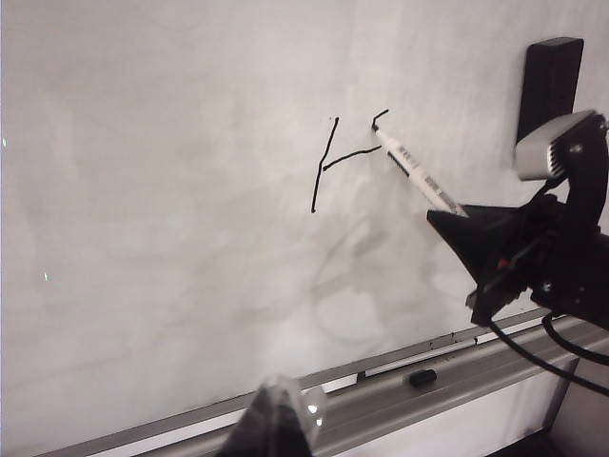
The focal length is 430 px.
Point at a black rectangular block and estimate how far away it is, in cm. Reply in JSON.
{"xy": [552, 80], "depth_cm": 42.4}
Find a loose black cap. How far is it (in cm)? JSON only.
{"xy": [423, 378], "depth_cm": 54.5}
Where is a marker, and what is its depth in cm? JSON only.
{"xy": [419, 175], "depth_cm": 37.0}
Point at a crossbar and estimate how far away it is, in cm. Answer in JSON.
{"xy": [352, 155], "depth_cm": 38.9}
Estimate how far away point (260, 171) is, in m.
0.355
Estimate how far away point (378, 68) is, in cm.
36.3
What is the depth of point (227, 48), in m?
0.305
